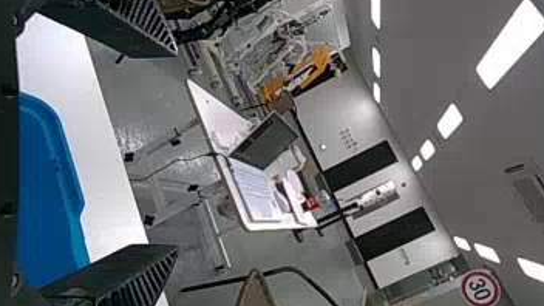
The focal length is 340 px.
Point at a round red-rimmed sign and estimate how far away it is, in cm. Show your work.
Position in the image: (479, 285)
Edge pixels: (462, 289), (499, 289)
Apparent span = 499 - 462 = 37 px
Physical span ≈ 45.5 cm
Distance from the camera = focal length × physical span / apparent span = 340 × 45.5 / 37 = 418.1 cm
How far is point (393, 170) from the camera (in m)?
8.555
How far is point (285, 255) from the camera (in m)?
3.832
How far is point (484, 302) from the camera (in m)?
4.158
